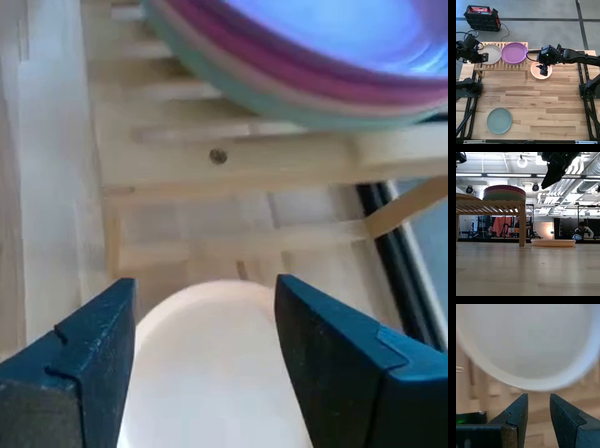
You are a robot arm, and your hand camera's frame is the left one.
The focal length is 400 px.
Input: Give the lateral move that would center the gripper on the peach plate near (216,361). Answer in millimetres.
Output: right 29 millimetres
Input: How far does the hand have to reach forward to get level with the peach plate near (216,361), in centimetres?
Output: 17.0 centimetres
